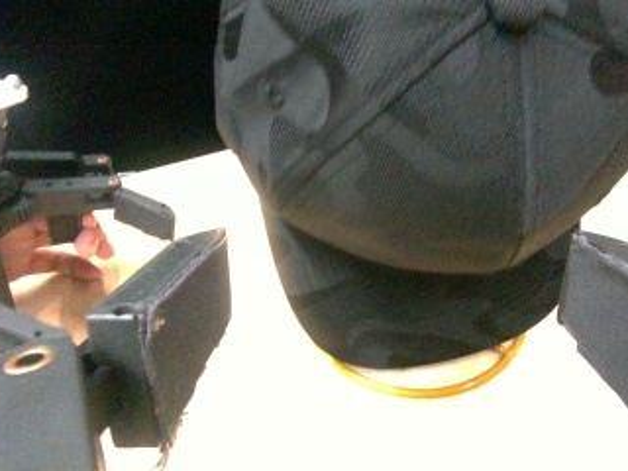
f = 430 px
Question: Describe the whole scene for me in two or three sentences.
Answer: A dark camo-patterned baseball cap is in front of the camera over a bright white surface, with a yellow-orange ring partly hidden under its brim. Black gripper jaws come in from the left and right edges. Further back on the left, a hand is by another black gripper-like device, and the background is black.

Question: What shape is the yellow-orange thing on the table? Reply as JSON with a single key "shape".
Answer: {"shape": "ring"}

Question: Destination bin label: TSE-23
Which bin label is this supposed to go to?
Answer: It should go to the bin labelled TSE-23.

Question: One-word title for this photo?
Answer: Cap

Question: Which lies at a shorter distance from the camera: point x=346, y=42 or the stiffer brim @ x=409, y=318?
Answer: point x=346, y=42

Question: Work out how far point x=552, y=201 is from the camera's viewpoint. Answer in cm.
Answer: 13.0 cm

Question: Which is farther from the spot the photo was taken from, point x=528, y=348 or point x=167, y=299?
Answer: point x=528, y=348

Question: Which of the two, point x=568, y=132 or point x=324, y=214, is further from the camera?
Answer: point x=324, y=214

